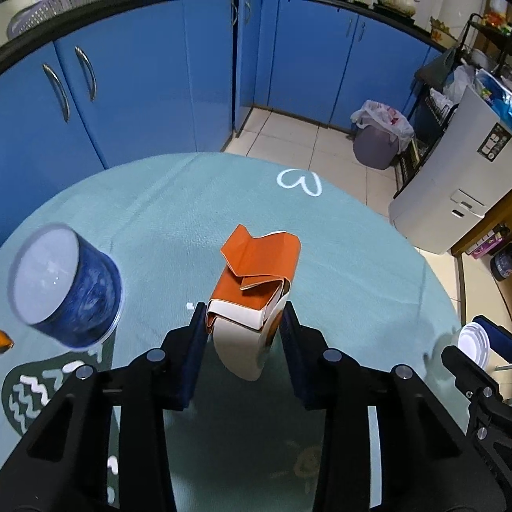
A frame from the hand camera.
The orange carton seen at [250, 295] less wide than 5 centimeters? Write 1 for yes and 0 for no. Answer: 1
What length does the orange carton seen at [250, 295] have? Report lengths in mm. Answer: 68 millimeters
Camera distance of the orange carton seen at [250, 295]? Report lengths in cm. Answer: 10.8 centimeters
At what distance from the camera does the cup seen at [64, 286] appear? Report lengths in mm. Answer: 106 millimeters
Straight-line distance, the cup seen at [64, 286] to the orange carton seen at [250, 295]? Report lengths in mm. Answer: 102 millimeters
